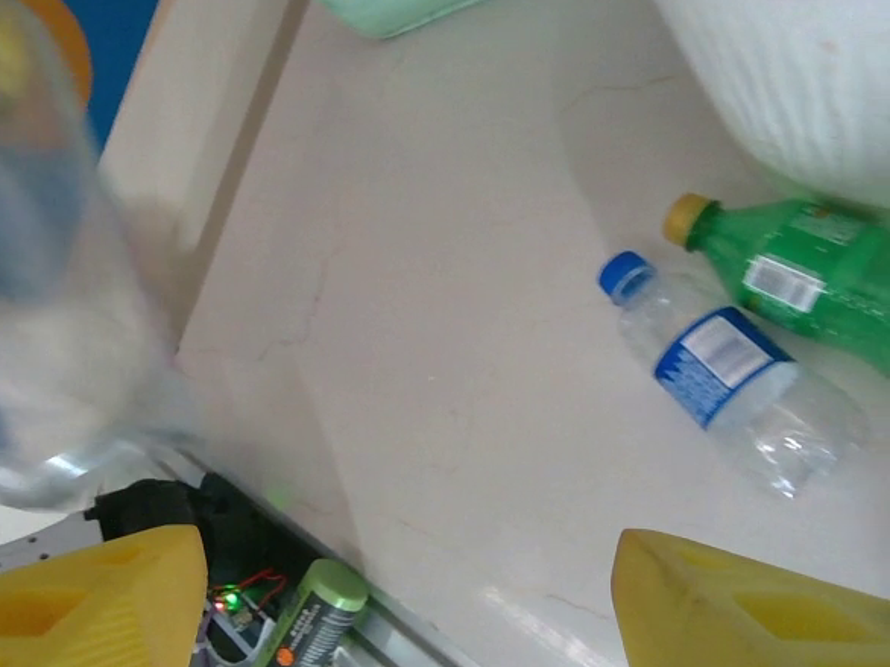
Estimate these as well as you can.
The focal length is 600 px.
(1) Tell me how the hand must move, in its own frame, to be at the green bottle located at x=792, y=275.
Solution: 183 mm right, 26 mm down, 199 mm forward.
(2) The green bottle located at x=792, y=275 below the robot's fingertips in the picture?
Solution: No.
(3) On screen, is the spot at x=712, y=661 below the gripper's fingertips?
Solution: Yes.
